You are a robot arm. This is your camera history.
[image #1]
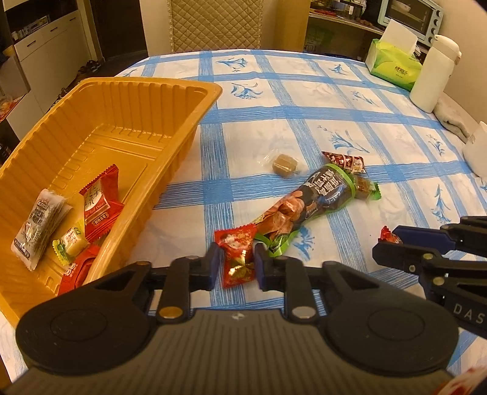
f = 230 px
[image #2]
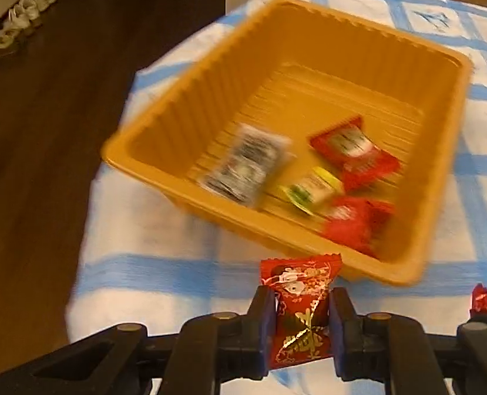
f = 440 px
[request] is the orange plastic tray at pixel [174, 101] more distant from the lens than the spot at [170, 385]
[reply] Yes
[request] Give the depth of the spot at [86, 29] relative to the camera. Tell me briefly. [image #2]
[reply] I'd say 1904 millimetres.
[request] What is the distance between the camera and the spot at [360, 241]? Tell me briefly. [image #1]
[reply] Roughly 183 millimetres from the viewpoint.
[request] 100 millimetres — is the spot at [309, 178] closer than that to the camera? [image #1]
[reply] No
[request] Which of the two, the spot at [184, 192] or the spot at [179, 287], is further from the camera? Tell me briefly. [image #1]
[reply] I think the spot at [184, 192].
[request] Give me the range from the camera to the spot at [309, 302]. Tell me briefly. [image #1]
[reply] Maybe 64 millimetres.
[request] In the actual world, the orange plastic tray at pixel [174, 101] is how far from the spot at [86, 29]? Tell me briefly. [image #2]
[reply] Just about 1889 millimetres.
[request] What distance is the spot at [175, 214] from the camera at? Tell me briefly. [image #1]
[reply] 196 millimetres or so.
